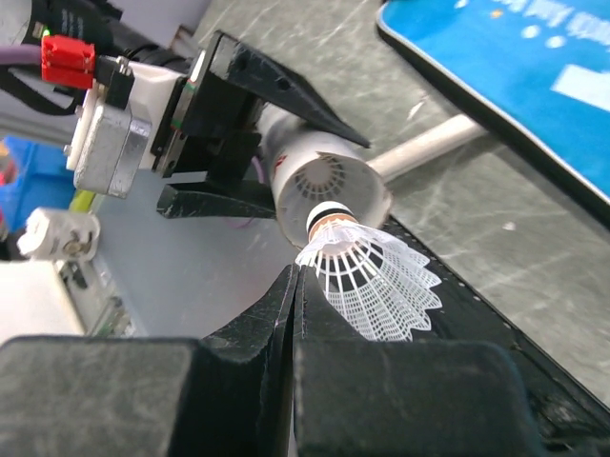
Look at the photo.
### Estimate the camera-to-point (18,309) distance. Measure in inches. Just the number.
82.2

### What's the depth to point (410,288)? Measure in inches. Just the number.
6.7

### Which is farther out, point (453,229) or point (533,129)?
point (453,229)

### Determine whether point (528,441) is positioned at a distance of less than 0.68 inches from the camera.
Nope.

